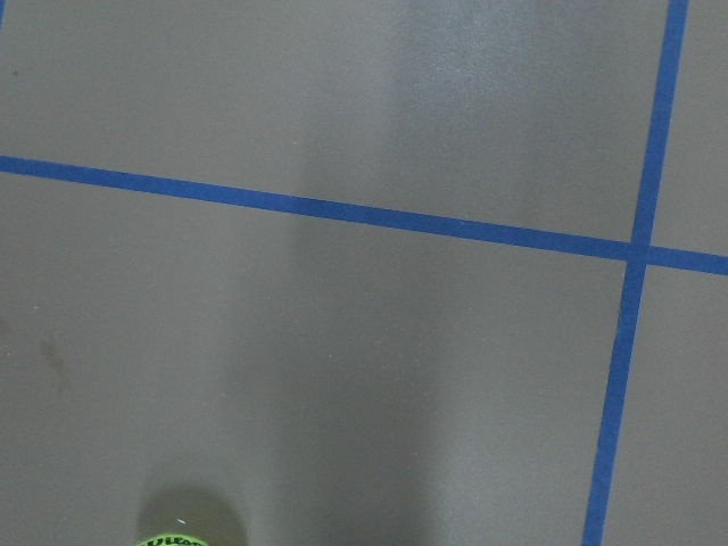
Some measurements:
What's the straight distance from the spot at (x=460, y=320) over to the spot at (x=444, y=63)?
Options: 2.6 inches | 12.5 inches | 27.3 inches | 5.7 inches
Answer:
5.7 inches
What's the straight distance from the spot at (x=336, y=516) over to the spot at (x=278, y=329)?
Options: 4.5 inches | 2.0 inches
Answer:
4.5 inches
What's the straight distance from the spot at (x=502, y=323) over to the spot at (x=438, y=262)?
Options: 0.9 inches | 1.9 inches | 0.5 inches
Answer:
1.9 inches
